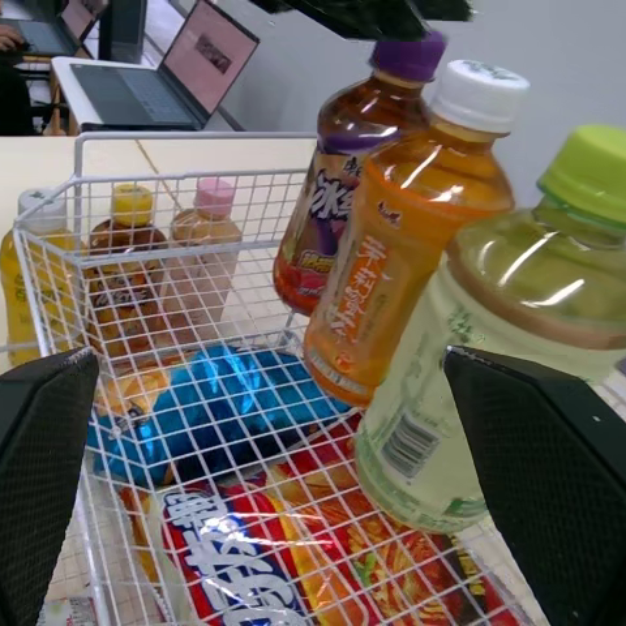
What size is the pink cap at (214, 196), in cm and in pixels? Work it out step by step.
Actual size ≈ 2.8 cm
Edge pixels: (195, 193), (233, 199)
Size in the image = √((233 − 195)² + (199 − 193)²) = 38 px
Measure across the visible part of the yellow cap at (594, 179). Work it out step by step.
Actual size ≈ 2.4 cm
Edge pixels: (594, 125), (594, 215)
Size in the image = 215 − 125 = 90 px
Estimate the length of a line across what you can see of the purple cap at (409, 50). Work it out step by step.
Actual size ≈ 2.7 cm
Edge pixels: (383, 40), (439, 62)
Size in the image = √((439 − 383)² + (62 − 40)²) = 60 px
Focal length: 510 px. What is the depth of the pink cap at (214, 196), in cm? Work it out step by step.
Depth = focal length × actual size / size in the image = 510 × 2.8 / 38 = 37.6 cm
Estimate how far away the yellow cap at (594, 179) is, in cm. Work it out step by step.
Depth = focal length × actual size / size in the image = 510 × 2.4 / 90 = 13.6 cm
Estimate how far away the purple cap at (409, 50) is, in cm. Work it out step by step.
Depth = focal length × actual size / size in the image = 510 × 2.7 / 60 = 22.9 cm
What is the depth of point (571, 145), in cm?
13.5
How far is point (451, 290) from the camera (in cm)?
16.2
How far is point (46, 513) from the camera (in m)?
0.074
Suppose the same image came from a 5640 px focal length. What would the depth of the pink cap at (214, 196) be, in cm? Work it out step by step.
Depth = focal length × actual size / size in the image = 5640 × 2.8 / 38 = 415.6 cm
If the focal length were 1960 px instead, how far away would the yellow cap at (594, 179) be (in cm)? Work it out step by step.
Depth = focal length × actual size / size in the image = 1960 × 2.4 / 90 = 52.3 cm
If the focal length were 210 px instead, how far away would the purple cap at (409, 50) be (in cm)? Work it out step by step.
Depth = focal length × actual size / size in the image = 210 × 2.7 / 60 = 9.4 cm
